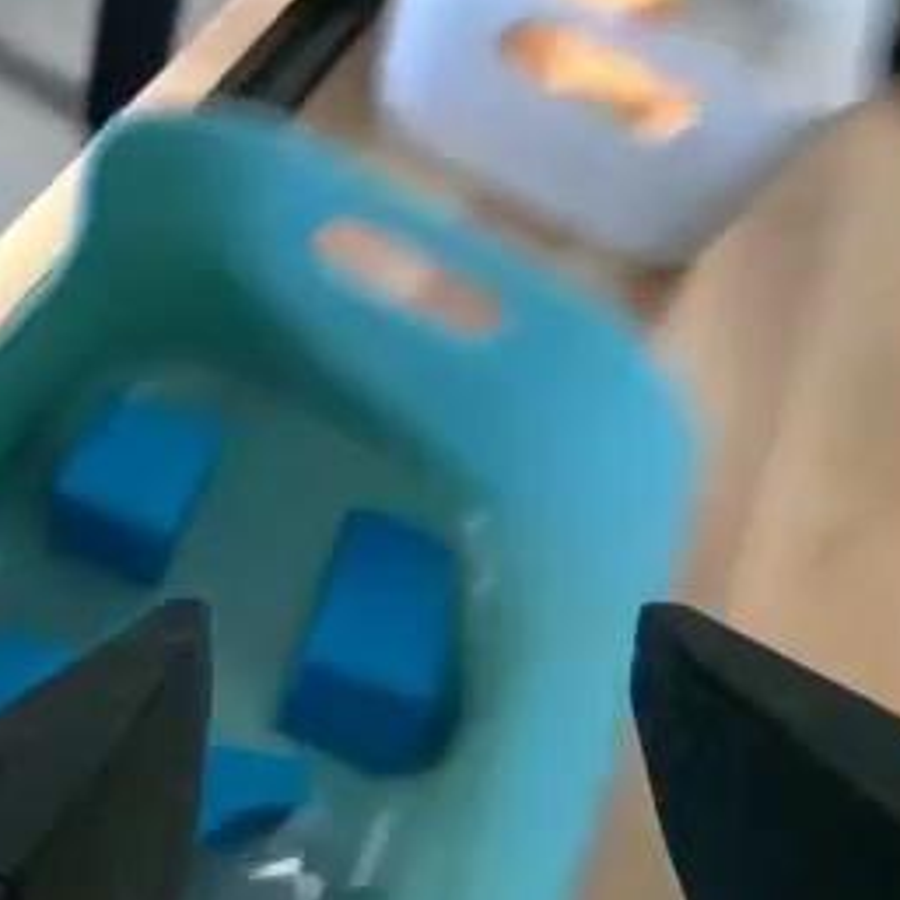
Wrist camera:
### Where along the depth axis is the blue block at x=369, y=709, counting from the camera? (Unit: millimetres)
249 millimetres

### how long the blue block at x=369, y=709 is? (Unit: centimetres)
5.6 centimetres

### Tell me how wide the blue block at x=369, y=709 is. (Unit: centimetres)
3.6 centimetres

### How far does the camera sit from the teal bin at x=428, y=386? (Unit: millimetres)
279 millimetres

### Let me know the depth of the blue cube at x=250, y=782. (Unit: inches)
9.0 inches

